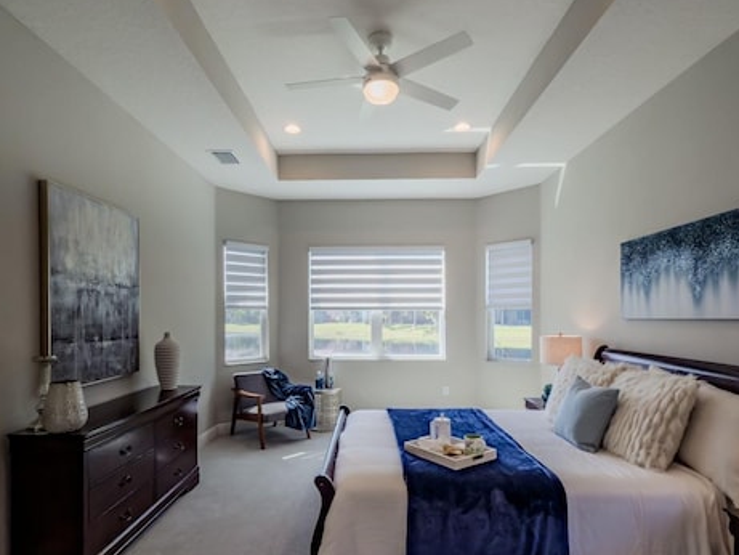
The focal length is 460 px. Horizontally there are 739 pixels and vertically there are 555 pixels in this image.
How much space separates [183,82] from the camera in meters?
3.08

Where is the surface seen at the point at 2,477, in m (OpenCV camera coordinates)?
(-1.87, 1.02, 2.22)

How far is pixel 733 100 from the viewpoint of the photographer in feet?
8.57

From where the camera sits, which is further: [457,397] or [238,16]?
[457,397]

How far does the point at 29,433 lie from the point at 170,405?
3.52ft

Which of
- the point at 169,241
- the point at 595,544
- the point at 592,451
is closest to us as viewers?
the point at 595,544

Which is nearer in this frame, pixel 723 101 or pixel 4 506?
pixel 4 506

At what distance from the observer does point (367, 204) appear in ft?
19.9

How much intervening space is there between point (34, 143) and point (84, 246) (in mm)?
637

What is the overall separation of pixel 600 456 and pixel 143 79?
3.60 m

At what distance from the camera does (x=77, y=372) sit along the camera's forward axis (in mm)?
2775

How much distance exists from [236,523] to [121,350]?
149 cm

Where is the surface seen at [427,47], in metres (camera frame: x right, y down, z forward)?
(0.35, -1.40, 2.93)

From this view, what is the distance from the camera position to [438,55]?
270 cm

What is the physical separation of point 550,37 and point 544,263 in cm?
266

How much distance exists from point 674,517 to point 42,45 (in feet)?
13.3

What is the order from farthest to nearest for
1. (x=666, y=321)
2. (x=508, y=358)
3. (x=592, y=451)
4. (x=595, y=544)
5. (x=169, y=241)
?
(x=508, y=358)
(x=169, y=241)
(x=666, y=321)
(x=592, y=451)
(x=595, y=544)

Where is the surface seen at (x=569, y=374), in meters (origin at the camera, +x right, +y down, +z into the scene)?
(1.54, 0.75, 3.49)

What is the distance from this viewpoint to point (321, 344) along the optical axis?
19.8 feet

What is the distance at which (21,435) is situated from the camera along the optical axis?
7.29 ft

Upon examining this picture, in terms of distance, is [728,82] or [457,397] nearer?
[728,82]

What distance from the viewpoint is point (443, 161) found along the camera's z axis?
5.21 m

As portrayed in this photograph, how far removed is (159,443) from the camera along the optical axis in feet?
10.2
